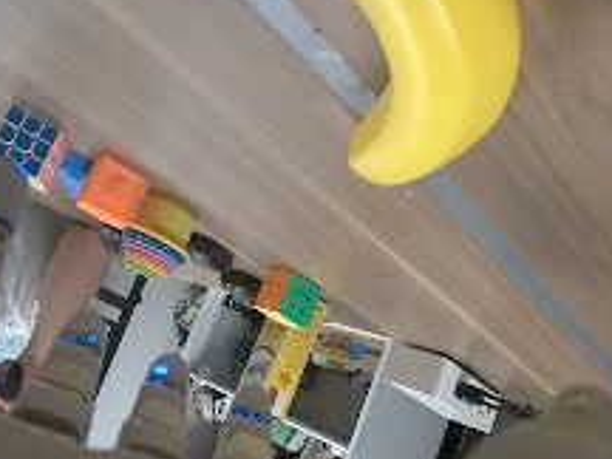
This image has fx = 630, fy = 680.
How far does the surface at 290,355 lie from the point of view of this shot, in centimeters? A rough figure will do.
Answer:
81 cm
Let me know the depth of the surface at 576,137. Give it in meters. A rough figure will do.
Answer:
0.24 m
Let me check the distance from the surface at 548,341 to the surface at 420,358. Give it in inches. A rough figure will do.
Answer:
9 in
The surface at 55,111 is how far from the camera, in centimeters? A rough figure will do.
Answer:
58 cm
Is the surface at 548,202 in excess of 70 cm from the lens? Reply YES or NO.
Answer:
NO
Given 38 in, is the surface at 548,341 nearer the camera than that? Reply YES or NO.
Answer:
YES
